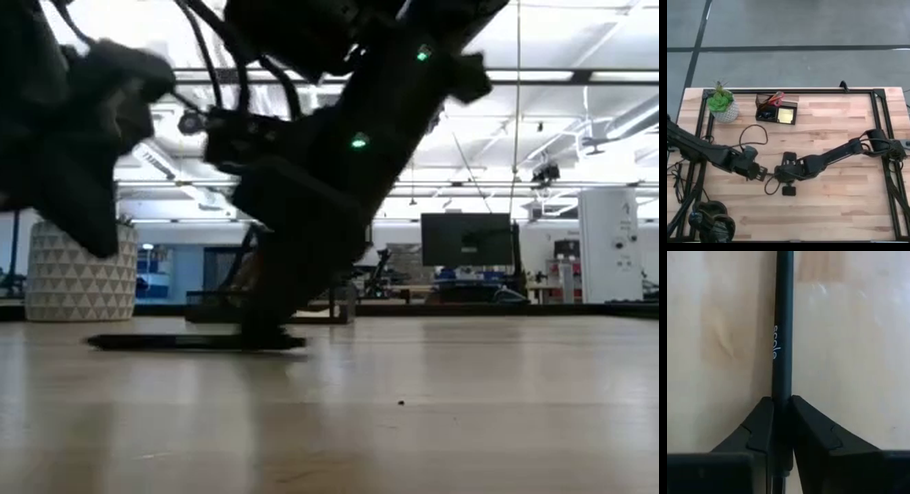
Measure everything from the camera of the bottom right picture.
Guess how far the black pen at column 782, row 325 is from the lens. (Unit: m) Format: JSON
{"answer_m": 0.108}
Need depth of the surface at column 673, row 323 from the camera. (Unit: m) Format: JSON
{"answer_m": 0.104}
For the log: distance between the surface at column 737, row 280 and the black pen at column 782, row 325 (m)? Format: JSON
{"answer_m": 0.037}
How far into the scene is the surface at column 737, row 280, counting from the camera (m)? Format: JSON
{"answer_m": 0.116}
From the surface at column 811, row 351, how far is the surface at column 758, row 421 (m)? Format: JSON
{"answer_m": 0.054}
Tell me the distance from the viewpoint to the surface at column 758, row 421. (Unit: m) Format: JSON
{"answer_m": 0.076}
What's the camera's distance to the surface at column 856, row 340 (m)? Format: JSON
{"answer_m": 0.122}
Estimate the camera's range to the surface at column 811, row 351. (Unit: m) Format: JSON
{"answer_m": 0.116}
